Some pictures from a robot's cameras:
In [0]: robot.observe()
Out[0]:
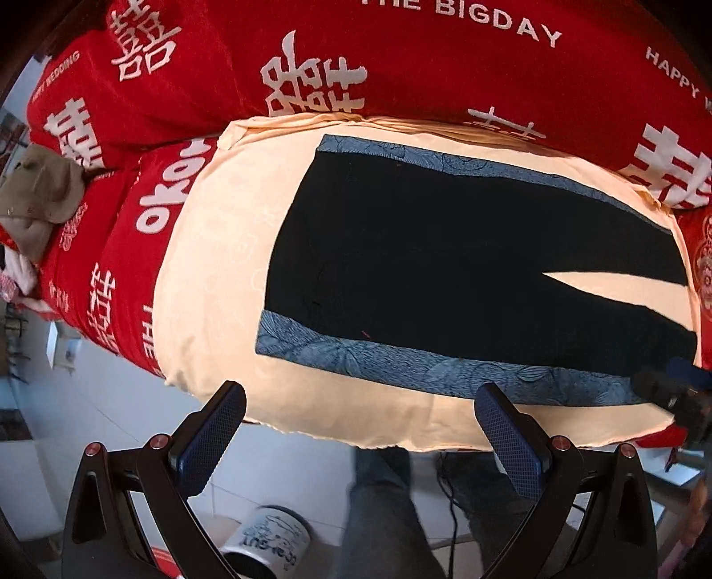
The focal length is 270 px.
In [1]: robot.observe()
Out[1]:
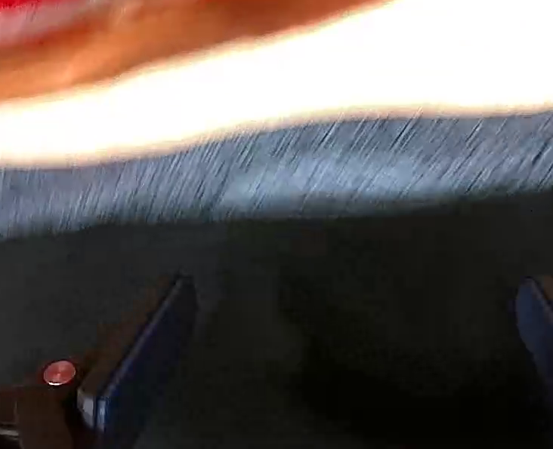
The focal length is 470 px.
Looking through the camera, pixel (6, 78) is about 23.9 centimeters away.
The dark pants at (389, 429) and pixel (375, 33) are 16.0 centimeters apart.
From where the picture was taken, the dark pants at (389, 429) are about 14.5 centimeters away.
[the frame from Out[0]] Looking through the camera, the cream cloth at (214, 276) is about 35.5 centimeters away.
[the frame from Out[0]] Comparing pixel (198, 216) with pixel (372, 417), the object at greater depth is pixel (198, 216).
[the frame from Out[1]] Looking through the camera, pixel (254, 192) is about 19.7 centimeters away.
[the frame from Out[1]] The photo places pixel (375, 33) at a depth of 18.7 centimeters.
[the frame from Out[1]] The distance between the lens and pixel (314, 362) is 16.4 centimeters.
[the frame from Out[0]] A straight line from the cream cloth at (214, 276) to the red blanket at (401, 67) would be 41.2 centimeters long.
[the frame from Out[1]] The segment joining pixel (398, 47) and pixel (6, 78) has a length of 22.7 centimeters.
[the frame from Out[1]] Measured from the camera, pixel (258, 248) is 19.1 centimeters away.
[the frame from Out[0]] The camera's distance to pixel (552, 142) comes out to 31.9 centimeters.
